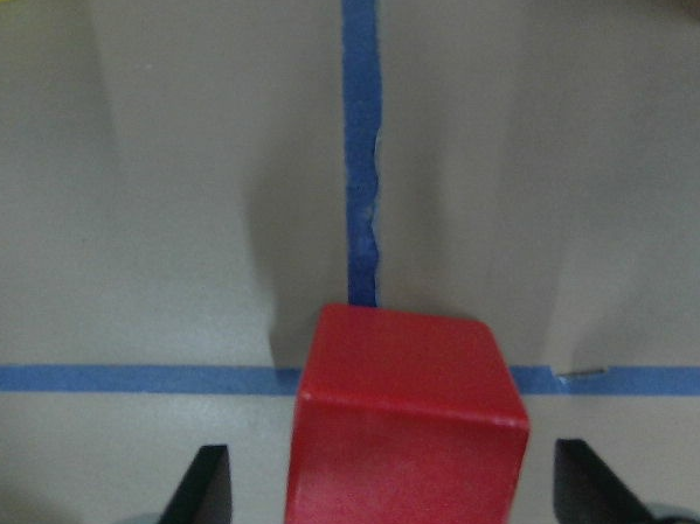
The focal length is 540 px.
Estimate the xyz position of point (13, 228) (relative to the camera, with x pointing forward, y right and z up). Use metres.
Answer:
(0.156, -0.097, 0.010)

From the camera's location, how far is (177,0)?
0.134 metres

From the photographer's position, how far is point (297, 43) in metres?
0.136

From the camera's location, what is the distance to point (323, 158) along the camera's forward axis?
144 millimetres

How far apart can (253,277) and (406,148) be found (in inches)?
2.22

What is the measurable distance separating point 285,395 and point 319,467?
54 millimetres

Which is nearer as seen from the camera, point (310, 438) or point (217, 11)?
point (310, 438)

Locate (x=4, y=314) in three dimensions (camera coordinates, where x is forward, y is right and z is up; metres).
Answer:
(0.166, -0.106, -0.016)

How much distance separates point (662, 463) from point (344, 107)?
0.473 feet

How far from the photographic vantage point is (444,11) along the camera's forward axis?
0.131 meters

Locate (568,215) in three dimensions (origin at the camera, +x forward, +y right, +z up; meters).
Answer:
(0.145, 0.058, 0.012)

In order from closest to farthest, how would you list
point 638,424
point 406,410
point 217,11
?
point 406,410, point 217,11, point 638,424

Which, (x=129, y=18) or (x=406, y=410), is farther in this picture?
(x=129, y=18)

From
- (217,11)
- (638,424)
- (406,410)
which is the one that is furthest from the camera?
(638,424)

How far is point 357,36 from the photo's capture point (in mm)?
134

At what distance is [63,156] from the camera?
149mm

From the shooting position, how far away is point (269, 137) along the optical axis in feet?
0.471

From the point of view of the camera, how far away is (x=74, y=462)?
182 millimetres

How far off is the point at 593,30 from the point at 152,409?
165mm

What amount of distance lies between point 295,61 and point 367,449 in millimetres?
95

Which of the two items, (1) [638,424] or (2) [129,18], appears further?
(1) [638,424]

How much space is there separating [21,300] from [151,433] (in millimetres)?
58

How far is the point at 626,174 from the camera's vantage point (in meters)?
0.141
